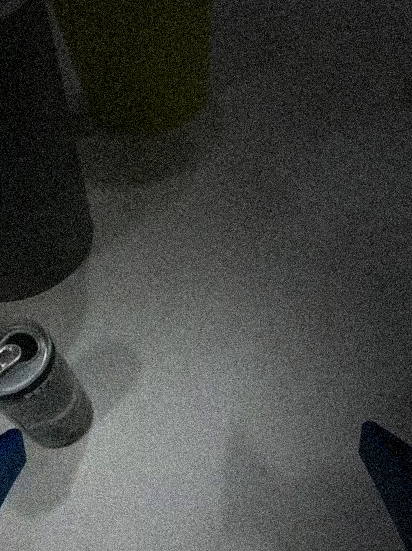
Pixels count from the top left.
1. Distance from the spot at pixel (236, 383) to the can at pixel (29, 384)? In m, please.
0.165
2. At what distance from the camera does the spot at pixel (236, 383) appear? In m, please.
0.355
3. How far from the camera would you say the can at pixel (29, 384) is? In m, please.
0.253
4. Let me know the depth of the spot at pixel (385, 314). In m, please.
0.392
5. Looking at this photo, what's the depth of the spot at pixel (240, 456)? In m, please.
0.320
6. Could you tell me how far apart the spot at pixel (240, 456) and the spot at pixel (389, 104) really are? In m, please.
0.473
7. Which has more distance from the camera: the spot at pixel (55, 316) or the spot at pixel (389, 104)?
spot at pixel (389, 104)
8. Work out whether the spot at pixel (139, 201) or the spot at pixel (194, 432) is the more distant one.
spot at pixel (139, 201)
